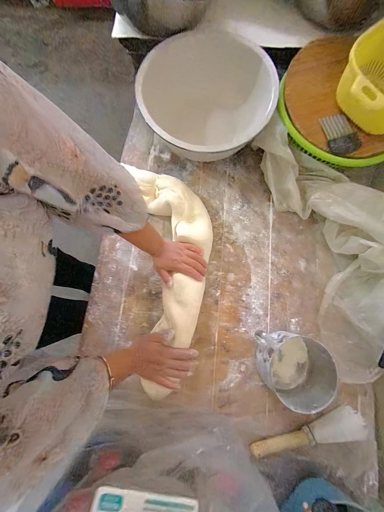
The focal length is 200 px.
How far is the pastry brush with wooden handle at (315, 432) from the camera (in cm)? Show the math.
Endpoints: (249, 446), (367, 426)
Real size ≈ 26.8 cm
Size in pixels = √((367 - 249)² + (446 - 426)²) = 120 px
Distance from the camera = focal length × real size / size in pixels = 200 × 26.8 / 120 = 44.7 cm
